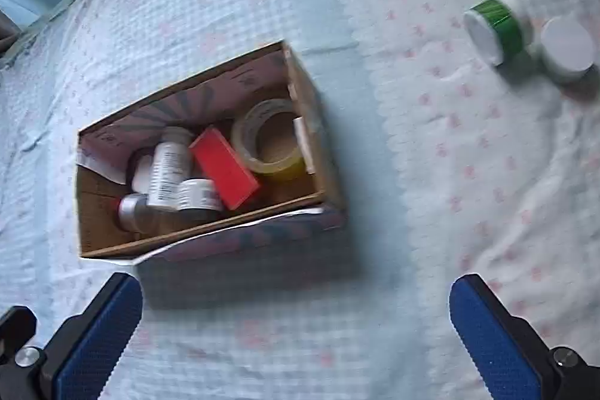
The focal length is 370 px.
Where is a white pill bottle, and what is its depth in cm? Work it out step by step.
Location: (171, 160)
Edge pixels: (152, 166), (190, 171)
Span in pixels = √((190 − 152)² + (171 − 166)²) = 38 px
Real span ≈ 4.7 cm
Distance from the camera = focal length × real span / span in pixels = 370 × 4.7 / 38 = 45.8 cm
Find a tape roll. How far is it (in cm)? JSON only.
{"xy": [247, 128], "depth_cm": 41.1}
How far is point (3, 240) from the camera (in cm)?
61.5
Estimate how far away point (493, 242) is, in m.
0.315
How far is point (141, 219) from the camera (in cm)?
42.7
